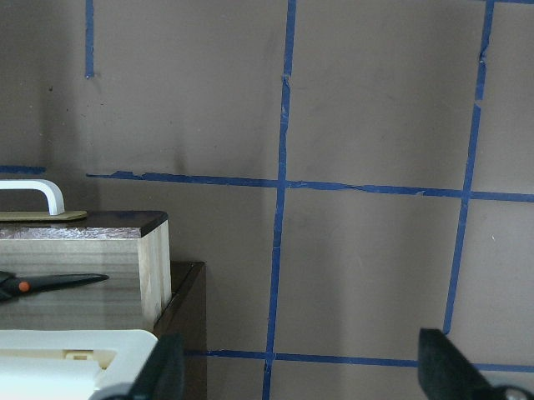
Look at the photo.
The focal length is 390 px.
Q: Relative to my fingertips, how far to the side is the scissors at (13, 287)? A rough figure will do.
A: About 9in to the left.
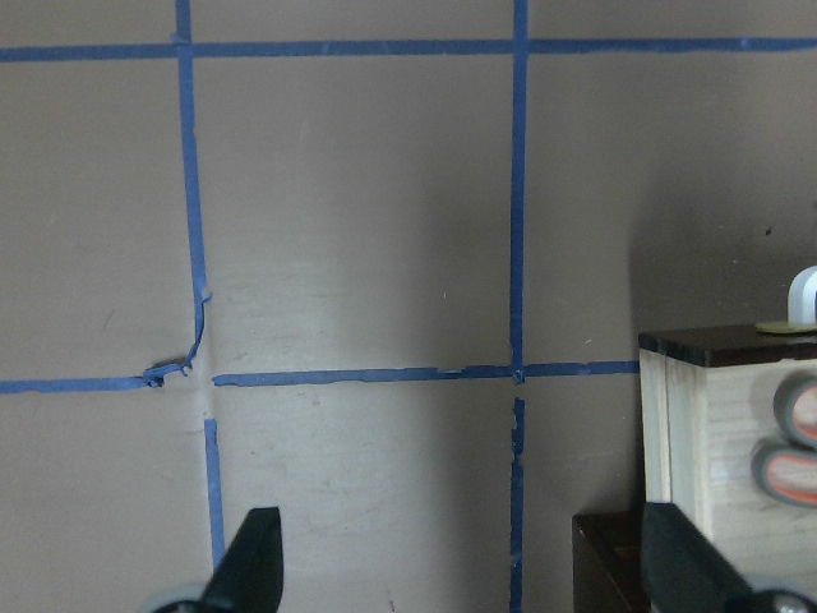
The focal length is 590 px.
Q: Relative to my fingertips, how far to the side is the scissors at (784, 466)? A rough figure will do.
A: About 8in to the right.
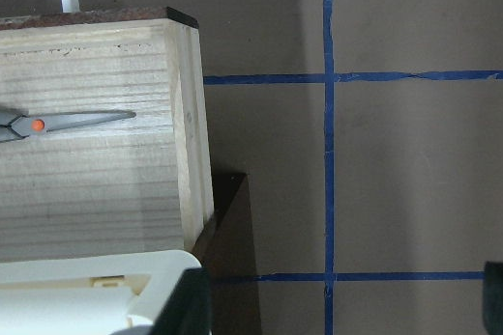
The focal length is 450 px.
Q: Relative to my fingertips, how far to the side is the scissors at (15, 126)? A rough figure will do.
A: About 10in to the left.
